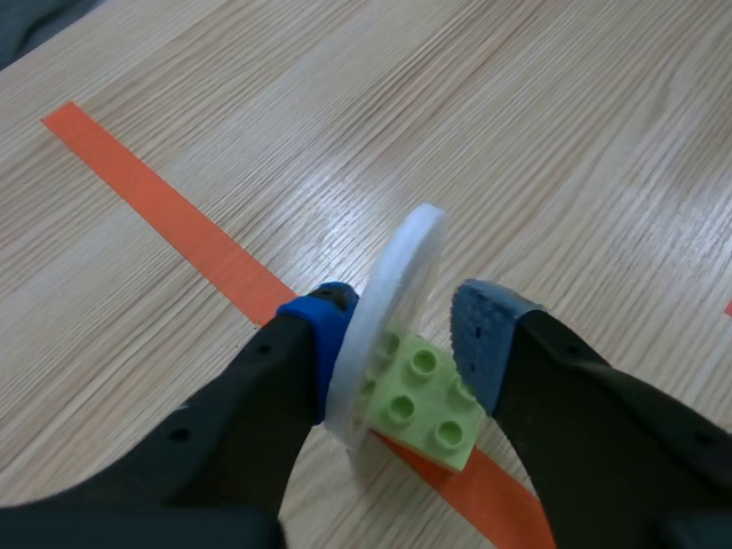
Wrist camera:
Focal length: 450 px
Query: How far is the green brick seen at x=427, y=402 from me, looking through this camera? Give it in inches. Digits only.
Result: 5.4
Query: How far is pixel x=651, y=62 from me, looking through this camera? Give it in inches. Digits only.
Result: 8.7
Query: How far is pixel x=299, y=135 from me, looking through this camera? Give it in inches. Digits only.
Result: 8.8
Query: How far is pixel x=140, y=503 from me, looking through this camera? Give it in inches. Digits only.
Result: 2.2
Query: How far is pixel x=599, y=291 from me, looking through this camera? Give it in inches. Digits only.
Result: 6.7
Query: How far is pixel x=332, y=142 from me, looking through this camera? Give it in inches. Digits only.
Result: 8.6
